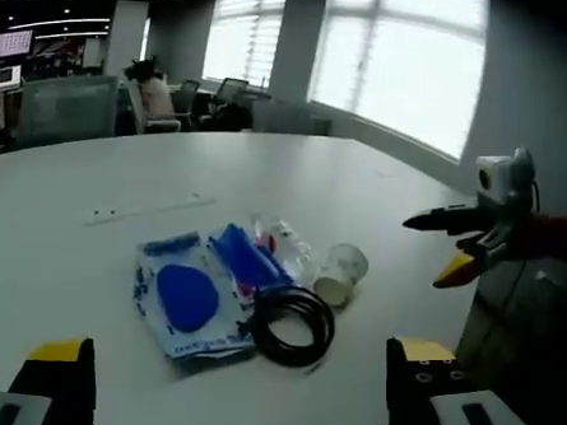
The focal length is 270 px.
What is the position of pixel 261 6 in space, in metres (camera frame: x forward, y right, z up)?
(3.019, -0.220, 2.918)

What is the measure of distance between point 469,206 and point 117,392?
0.496 metres

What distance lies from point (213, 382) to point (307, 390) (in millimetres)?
104

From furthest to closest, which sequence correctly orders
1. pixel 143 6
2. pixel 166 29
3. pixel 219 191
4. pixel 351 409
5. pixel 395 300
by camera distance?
1. pixel 166 29
2. pixel 143 6
3. pixel 219 191
4. pixel 395 300
5. pixel 351 409

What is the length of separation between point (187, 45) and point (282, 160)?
4881 mm

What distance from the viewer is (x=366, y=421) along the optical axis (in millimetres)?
224

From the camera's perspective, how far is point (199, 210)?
0.520 m

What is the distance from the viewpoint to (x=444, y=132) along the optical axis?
190.1 cm

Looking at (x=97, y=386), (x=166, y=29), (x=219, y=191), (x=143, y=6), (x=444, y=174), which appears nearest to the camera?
(x=97, y=386)

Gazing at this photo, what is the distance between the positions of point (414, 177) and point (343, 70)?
1933mm

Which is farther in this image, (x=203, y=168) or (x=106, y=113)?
(x=106, y=113)

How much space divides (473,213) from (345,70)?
8.723 ft

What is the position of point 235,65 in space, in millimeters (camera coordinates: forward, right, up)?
(3594, -680, 2216)

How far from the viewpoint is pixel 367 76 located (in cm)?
233.2

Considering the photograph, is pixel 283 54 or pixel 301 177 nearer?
pixel 301 177

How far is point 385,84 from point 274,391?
2604mm

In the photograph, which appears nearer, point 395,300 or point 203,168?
point 395,300

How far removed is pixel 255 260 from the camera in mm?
407

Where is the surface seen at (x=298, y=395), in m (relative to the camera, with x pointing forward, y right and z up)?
(0.247, 0.022, -0.199)

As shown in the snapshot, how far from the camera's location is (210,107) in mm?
2822

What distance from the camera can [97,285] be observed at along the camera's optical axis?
0.300 metres

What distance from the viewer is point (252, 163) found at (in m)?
0.793

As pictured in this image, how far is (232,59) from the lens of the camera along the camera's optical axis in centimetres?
360.7
